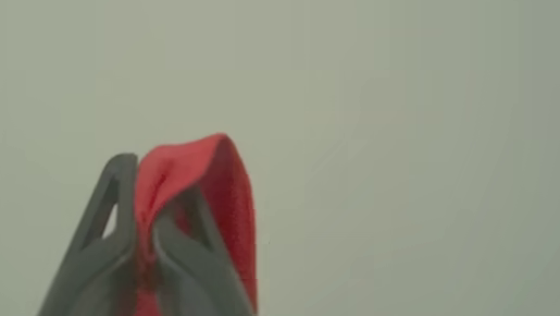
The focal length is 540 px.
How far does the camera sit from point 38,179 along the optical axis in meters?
0.636

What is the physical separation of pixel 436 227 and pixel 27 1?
1.694ft

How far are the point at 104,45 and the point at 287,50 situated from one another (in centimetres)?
21.5

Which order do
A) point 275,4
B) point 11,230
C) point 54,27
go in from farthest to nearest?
1. point 11,230
2. point 54,27
3. point 275,4

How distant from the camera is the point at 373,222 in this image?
1.647 ft

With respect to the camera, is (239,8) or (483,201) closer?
(483,201)

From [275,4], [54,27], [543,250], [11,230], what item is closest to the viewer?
[543,250]

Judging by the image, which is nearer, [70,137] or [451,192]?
[451,192]

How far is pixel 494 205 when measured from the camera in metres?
0.468

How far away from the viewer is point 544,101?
1.474ft

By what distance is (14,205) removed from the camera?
0.656 metres

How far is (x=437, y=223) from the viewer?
48.4 cm

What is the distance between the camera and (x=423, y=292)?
0.492m

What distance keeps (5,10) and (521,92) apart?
1.861 feet

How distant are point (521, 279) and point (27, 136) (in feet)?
1.802

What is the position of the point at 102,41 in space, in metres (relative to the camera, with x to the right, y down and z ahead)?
(-0.199, -0.133, 0.578)

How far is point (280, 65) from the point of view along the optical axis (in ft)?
1.689

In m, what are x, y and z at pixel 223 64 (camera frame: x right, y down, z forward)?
(-0.056, -0.094, 0.534)

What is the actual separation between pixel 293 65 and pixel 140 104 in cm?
17.8

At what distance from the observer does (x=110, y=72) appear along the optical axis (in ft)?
1.904

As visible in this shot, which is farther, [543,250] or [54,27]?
[54,27]

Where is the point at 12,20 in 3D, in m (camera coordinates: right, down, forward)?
(-0.332, -0.175, 0.616)

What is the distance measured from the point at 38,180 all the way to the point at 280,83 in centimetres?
34.3
